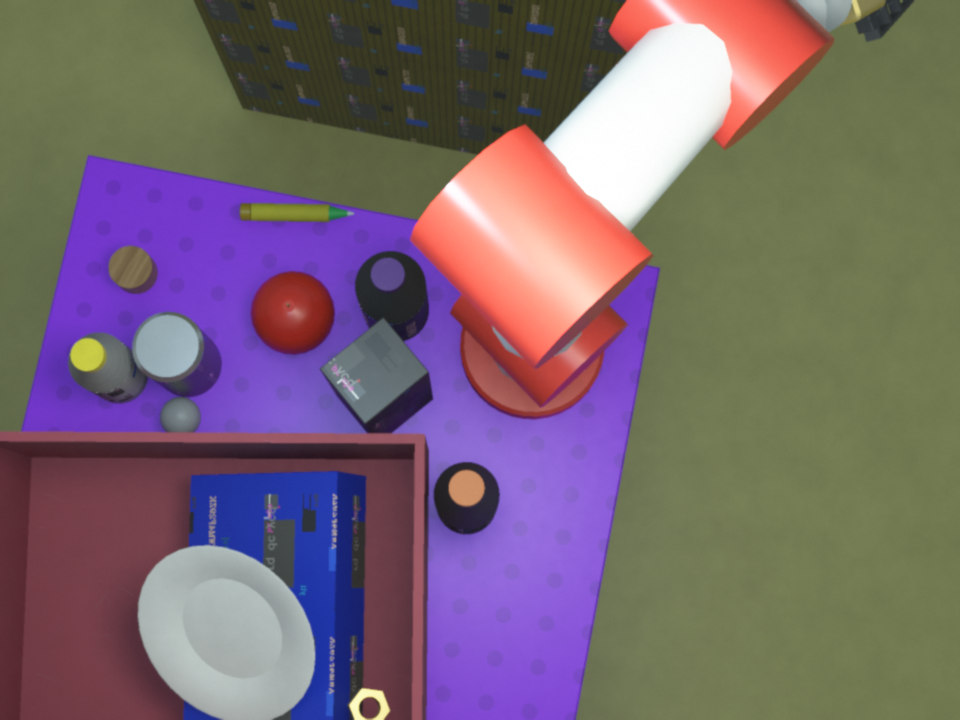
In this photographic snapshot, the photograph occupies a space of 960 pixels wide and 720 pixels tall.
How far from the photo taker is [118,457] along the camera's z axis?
1.604 meters

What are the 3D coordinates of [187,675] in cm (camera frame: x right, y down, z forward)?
(-27.0, 29.1, 150.6)

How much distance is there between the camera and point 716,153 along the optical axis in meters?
2.459

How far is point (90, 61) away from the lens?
2472 millimetres

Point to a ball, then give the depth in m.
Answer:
(180, 415), 1.580 m

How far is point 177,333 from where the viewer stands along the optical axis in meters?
1.509

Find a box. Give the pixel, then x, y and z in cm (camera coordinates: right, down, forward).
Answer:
[379, 379], at (-8.8, 1.7, 142.9)

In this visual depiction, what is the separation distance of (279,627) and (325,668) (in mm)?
57

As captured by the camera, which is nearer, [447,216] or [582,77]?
[447,216]

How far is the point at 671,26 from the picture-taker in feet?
3.672

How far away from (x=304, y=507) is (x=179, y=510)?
0.168 metres

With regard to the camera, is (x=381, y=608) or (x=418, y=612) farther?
(x=381, y=608)

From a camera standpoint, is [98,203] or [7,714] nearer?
[7,714]

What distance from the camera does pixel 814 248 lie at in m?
2.439

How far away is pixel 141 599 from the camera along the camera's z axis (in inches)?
58.60

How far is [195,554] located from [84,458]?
0.726ft

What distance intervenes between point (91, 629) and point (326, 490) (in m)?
0.290

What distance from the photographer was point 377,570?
1596mm

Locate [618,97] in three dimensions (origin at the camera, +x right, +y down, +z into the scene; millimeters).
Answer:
(92, -174, 1084)
